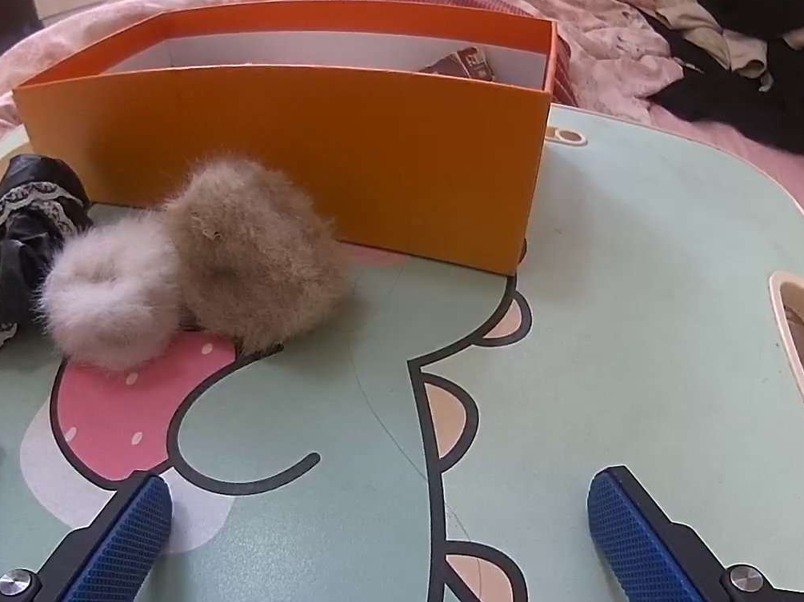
1. Which half of the photo would you search to find the tan plush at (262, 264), right or left?
Left
2. If the tan plush were slid sideways to the farther side edge of the photo, which edge would it reach, left or right?
Right
